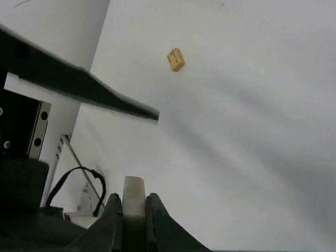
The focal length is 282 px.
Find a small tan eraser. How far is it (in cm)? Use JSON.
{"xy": [176, 59], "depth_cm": 45.8}
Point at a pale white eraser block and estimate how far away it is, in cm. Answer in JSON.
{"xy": [135, 213], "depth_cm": 12.3}
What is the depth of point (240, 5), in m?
0.38
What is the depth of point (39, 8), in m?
0.68
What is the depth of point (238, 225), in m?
0.37
